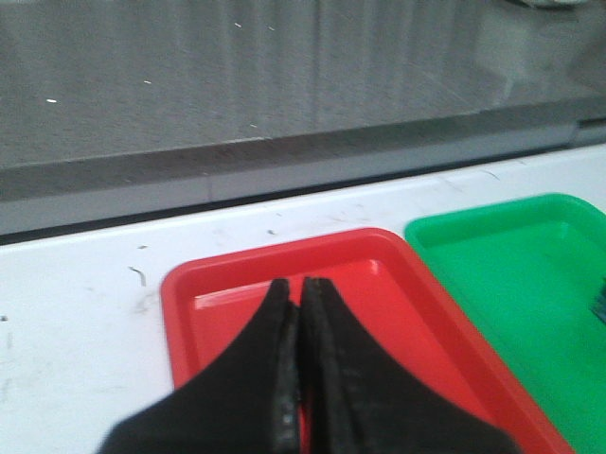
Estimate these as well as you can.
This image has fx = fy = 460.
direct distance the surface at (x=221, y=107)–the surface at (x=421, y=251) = 314 millimeters
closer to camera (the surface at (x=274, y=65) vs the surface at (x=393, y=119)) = The surface at (x=393, y=119)
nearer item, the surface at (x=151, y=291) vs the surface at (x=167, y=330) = The surface at (x=167, y=330)
